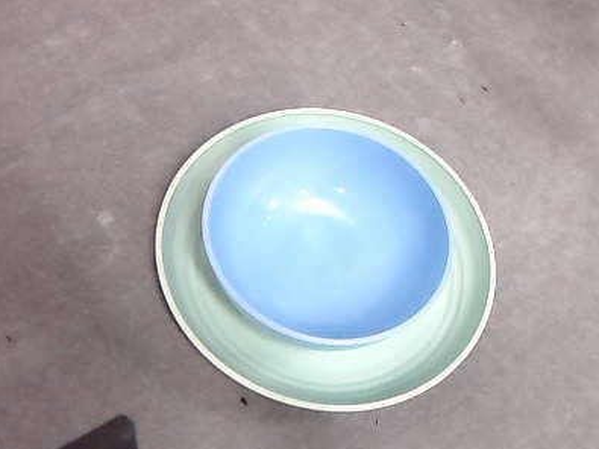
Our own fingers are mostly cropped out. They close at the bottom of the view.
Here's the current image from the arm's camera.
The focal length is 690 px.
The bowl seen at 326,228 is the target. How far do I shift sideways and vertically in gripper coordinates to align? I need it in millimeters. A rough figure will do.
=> left 43mm and down 59mm
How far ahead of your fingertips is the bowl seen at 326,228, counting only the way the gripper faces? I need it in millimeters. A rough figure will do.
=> 311mm
